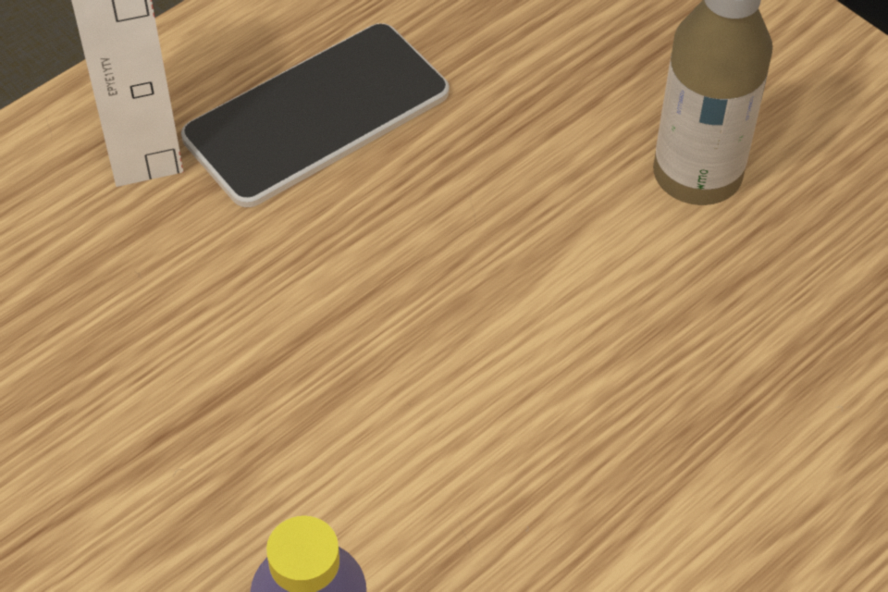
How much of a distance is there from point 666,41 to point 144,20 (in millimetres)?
344

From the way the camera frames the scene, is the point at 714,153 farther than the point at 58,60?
No

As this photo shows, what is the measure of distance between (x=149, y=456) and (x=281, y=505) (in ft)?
0.252

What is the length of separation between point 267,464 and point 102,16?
9.87 inches

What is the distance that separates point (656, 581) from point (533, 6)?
40.8 cm

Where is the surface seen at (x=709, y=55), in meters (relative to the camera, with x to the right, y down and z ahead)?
(0.141, -0.128, 0.906)

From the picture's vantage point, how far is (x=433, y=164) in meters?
1.014

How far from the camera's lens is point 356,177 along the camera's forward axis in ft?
3.308

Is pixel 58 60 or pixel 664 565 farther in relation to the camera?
pixel 58 60

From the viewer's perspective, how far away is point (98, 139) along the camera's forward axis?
102.4cm

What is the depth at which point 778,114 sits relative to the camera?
1039 mm

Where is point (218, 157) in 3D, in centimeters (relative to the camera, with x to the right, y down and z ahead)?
(-13.3, -8.2, 100.6)

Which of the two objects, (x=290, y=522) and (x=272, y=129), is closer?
(x=290, y=522)

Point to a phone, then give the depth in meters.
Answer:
(314, 114), 1.026 meters

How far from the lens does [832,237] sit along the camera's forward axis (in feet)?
3.228

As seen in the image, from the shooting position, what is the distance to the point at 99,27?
89.9cm

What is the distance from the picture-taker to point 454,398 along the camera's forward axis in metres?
0.919

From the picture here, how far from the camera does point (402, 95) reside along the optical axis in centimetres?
103.5
